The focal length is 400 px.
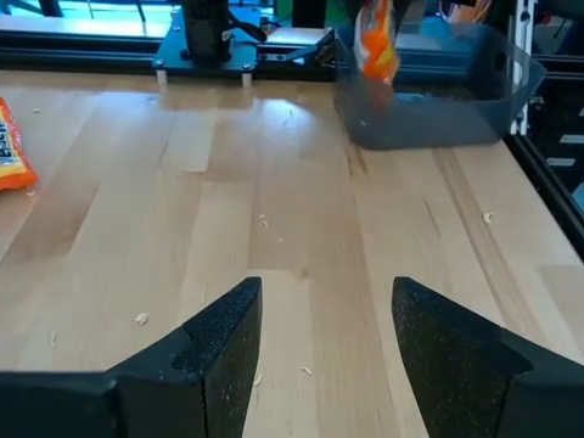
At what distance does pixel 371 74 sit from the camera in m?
0.40

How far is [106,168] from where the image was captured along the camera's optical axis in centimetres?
38.3

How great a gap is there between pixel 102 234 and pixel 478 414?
0.32 meters

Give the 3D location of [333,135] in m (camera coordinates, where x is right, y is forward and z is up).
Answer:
(0.047, 0.446, 0.094)

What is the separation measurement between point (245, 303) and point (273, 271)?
227mm

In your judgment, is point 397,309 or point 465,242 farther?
point 465,242

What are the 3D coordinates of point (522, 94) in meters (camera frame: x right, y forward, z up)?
(0.245, 0.417, 0.132)

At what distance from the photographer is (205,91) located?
49.4cm

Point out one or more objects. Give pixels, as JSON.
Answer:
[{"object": "dark see-through tray", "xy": [432, 102]}]

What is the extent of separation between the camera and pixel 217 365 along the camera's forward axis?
0.208ft

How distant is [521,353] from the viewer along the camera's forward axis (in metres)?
0.06

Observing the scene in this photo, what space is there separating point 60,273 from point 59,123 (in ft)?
0.70

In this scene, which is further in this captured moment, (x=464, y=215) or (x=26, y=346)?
(x=464, y=215)

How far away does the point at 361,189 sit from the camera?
0.39m

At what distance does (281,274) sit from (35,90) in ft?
1.30

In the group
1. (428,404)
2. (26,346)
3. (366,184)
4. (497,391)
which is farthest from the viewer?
(366,184)

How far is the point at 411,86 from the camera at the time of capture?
53.0 centimetres

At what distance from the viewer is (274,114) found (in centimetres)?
46.7
